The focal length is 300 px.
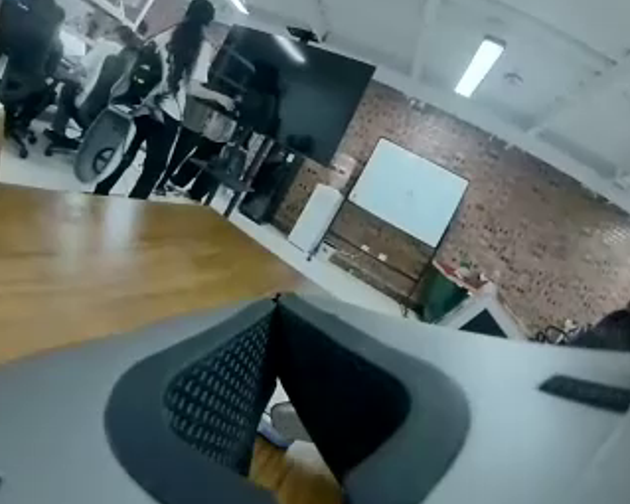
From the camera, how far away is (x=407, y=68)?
3.133m

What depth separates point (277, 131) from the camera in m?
1.784

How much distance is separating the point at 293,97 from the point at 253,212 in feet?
6.163

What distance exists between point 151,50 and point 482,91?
352.7 cm

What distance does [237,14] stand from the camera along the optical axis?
318.5cm

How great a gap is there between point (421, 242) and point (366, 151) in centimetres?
122.4

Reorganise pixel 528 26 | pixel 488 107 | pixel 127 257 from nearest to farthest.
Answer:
pixel 127 257
pixel 528 26
pixel 488 107

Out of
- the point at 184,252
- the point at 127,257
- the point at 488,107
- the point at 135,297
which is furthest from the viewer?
the point at 488,107

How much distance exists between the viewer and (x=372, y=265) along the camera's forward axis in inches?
139.72

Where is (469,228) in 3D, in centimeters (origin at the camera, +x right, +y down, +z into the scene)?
(178.5, -20.3, 338.0)

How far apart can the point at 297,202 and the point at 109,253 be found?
10.680 feet

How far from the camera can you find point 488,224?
10.978 feet

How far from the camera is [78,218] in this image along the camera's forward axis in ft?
1.137

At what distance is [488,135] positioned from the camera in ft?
10.483

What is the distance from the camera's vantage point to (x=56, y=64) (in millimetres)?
1257

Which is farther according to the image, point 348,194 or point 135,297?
point 348,194

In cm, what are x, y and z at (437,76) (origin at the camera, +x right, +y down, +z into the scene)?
(157.1, -202.7, 311.5)

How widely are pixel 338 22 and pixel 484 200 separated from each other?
8.984 ft

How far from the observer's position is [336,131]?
1659 millimetres

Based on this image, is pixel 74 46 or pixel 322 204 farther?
pixel 322 204

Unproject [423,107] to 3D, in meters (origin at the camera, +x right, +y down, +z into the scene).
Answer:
(1.363, -1.654, 3.242)

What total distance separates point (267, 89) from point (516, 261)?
337.3 centimetres
